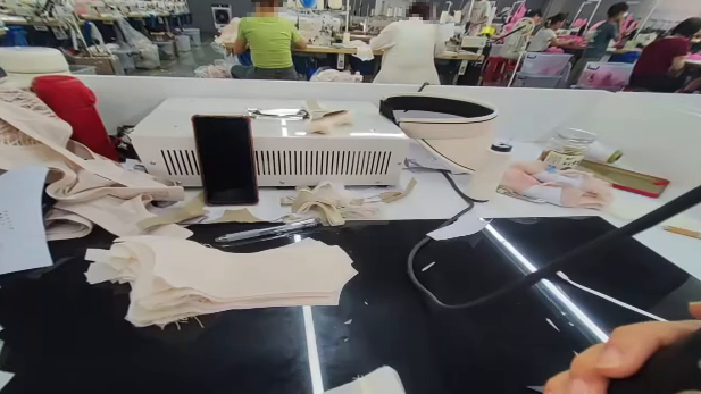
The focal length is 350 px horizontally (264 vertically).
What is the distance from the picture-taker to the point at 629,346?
4.92 inches

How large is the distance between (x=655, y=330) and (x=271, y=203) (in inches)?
18.54

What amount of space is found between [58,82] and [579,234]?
2.786 feet

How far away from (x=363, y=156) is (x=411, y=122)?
0.14 meters

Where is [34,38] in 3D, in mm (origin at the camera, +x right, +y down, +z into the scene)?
(-2833, -1842, 3489)

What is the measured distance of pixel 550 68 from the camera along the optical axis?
16.977ft

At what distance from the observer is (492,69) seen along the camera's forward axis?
589.8 cm

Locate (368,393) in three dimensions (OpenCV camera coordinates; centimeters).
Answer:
(1.5, 19.5, 23.2)

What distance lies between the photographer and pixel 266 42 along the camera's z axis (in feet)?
8.04

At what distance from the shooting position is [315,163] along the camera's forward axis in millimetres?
560

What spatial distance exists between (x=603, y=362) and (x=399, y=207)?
413mm

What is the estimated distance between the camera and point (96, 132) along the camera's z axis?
56.3 centimetres

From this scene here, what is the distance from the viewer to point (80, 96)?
54.0 cm

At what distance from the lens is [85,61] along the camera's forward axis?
141.69 inches

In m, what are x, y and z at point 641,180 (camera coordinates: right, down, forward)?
(0.581, -0.037, 0.753)

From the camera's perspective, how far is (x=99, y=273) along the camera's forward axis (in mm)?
330
